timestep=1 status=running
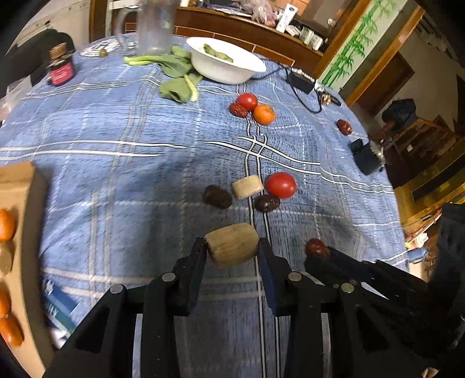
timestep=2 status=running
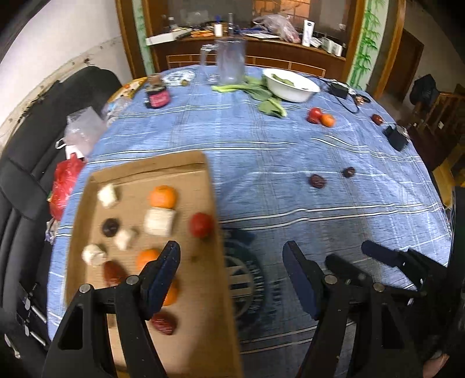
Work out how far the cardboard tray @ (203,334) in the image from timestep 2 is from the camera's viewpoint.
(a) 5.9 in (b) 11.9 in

(a)

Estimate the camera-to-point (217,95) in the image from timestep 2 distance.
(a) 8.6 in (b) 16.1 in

(b)

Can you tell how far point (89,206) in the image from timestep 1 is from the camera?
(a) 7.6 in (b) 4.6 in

(b)

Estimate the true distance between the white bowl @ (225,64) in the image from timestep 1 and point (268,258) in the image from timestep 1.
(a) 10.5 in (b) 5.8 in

(a)

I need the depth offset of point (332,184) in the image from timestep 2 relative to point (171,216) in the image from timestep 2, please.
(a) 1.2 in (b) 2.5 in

(b)

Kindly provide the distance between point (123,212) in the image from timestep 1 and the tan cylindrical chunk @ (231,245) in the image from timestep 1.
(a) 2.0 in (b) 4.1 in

(b)

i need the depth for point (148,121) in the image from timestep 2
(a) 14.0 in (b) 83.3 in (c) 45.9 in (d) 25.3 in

(a)

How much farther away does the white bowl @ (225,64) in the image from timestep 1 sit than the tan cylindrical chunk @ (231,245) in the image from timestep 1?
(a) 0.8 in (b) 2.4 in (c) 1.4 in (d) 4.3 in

(d)

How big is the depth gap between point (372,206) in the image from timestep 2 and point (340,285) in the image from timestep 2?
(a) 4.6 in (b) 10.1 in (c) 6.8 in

(c)

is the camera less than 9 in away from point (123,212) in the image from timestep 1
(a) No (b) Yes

(b)

